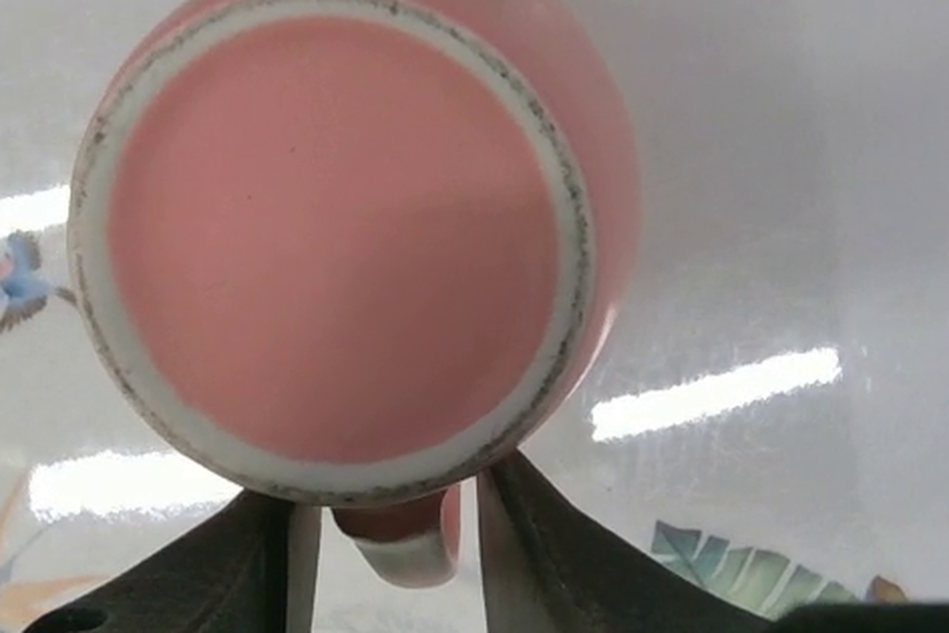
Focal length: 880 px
can u tell if the leaf-printed tray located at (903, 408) is left or right of gripper
right
The salmon mug, left or right of the fingertips, and how much in cm?
0.4 left
Distance the end effector must still advance to come level with the leaf-printed tray in cm? Number only.
3.4
